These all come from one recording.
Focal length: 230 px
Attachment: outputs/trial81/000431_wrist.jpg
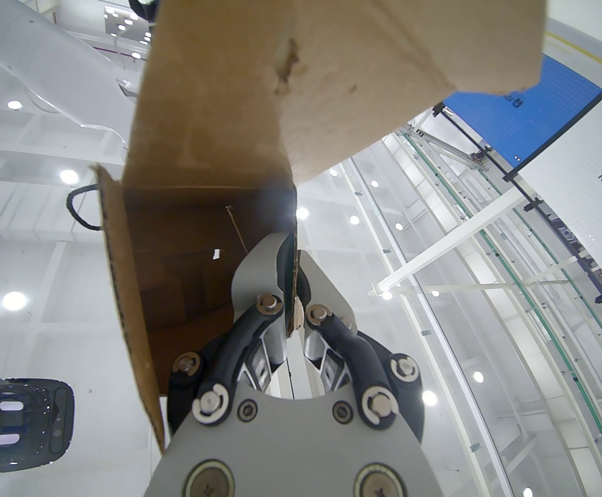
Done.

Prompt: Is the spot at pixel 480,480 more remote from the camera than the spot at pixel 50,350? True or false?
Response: false

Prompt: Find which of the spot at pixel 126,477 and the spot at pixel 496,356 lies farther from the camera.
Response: the spot at pixel 496,356

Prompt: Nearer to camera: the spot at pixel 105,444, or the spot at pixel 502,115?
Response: the spot at pixel 502,115

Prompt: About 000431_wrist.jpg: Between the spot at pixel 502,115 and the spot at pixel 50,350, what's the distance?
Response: about 8.3 m

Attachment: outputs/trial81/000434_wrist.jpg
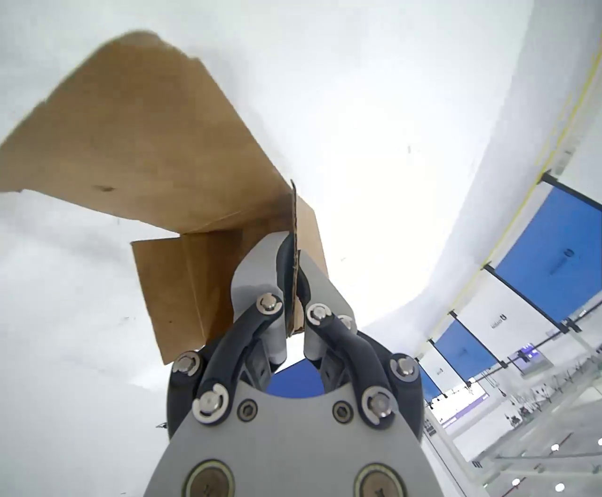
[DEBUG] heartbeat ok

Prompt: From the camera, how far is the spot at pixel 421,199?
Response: about 0.3 m

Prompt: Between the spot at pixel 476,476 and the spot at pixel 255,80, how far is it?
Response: about 8.1 m

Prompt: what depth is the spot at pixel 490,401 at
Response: about 5.2 m

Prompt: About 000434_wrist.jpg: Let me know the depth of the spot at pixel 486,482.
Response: about 4.4 m

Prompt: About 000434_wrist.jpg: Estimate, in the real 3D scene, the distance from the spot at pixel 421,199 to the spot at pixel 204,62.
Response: about 0.3 m

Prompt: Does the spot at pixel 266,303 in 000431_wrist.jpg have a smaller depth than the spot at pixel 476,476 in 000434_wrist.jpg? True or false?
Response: true

